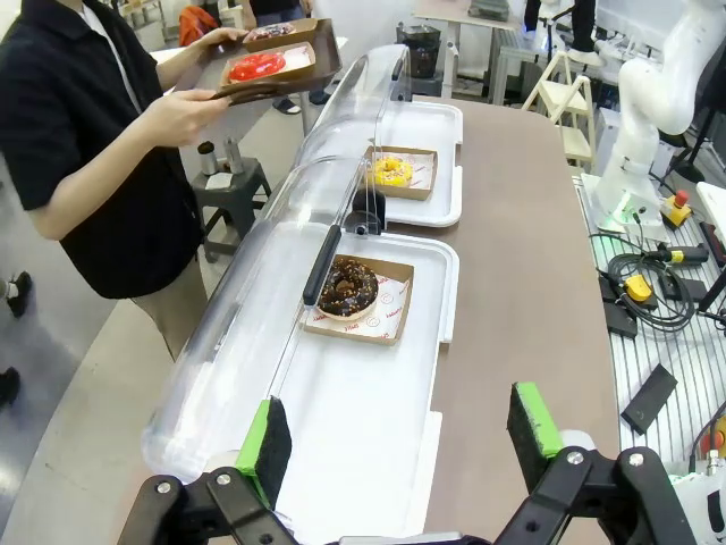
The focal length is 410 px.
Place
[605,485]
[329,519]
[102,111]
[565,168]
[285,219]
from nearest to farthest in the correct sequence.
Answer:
[605,485] → [329,519] → [285,219] → [102,111] → [565,168]

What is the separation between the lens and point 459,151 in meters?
0.85

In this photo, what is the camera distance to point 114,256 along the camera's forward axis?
63.4 cm

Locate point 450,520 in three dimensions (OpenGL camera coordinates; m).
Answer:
(0.097, -0.265, -0.388)

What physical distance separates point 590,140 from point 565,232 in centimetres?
139.7

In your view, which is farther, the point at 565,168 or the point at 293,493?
the point at 565,168

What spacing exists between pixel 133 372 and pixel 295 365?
1292 mm

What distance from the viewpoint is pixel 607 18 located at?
1728 millimetres

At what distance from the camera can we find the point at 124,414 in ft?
4.40

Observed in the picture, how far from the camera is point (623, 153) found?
0.81m

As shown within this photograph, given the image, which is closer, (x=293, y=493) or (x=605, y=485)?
(x=605, y=485)

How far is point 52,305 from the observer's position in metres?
1.67

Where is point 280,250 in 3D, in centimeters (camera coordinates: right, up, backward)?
(-8.3, 2.8, -41.8)

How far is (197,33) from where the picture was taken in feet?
9.98

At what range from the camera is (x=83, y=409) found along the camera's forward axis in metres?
1.34

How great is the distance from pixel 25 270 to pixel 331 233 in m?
2.41

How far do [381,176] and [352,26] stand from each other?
2684 mm

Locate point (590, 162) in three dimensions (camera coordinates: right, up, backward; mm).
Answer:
(1142, 572, -1783)

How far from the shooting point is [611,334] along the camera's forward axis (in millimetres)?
703

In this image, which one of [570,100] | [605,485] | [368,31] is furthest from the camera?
[368,31]

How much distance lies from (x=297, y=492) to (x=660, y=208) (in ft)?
3.48

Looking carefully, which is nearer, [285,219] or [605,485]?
[605,485]

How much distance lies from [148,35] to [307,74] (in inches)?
184.76
